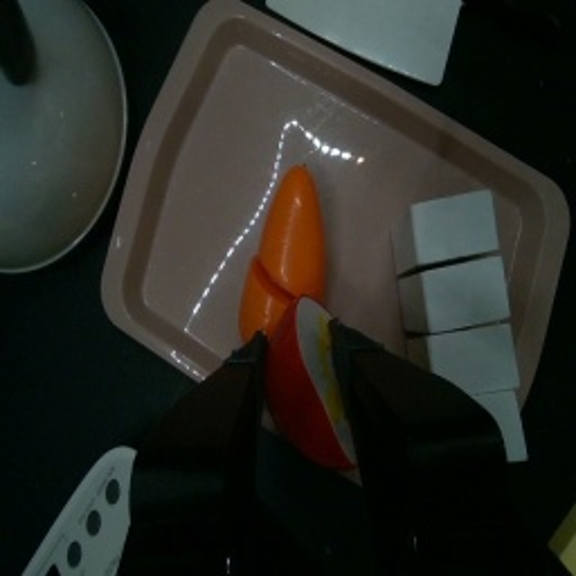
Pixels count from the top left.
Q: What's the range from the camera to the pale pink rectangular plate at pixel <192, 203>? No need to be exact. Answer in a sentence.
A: Along the camera's viewing axis, the pale pink rectangular plate at pixel <192, 203> is 7 in out.
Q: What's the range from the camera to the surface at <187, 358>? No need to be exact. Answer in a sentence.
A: Along the camera's viewing axis, the surface at <187, 358> is 7 in out.
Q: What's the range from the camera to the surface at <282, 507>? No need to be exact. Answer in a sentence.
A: Along the camera's viewing axis, the surface at <282, 507> is 7 in out.
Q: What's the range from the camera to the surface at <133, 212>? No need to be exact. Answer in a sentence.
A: Along the camera's viewing axis, the surface at <133, 212> is 7 in out.
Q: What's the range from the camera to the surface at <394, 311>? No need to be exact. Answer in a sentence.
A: Along the camera's viewing axis, the surface at <394, 311> is 7 in out.
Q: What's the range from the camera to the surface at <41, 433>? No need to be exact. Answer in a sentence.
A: Along the camera's viewing axis, the surface at <41, 433> is 7 in out.
